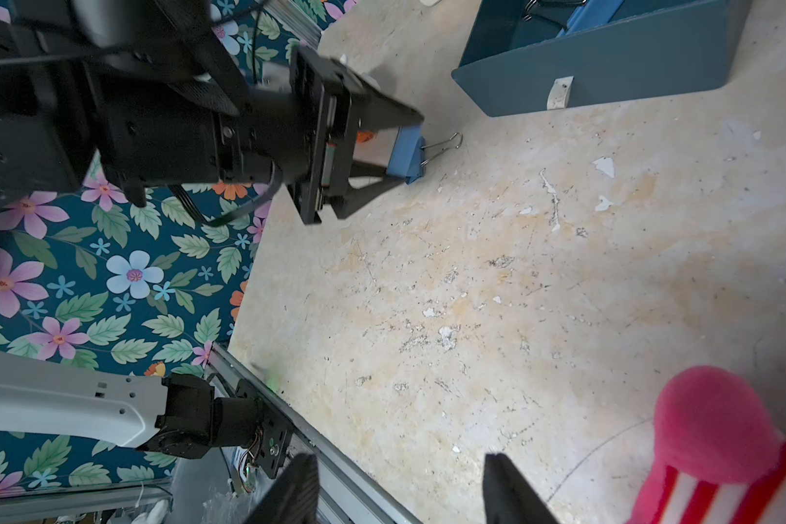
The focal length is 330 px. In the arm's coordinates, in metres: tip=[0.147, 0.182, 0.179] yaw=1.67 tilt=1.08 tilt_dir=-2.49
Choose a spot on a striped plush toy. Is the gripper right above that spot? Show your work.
Striped plush toy: at (741, 508)
Where the gripper would land: (584, 448)
Offset right in the picture ≈ 0.068 m
Offset up in the picture ≈ -0.014 m
Picture right, in the arm's axes = (cos(yaw), sin(yaw)) = (cos(1.67), sin(1.67)) = (-0.099, 0.995)
Picture up, in the arm's axes = (-sin(yaw), cos(yaw)) = (-0.995, -0.099)
Move = offset right × picture right + offset up × picture up = 0.068 × (-0.099, 0.995) + (-0.014) × (-0.995, -0.099) = (0.007, 0.069) m
Target = tip + move = (0.147, 0.182) + (0.007, 0.069) = (0.154, 0.251) m
Distance to move = √(0.007² + 0.069²) = 0.069 m
Lined up (within 0.02 m)? 0.069 ≥ 0.02, so no
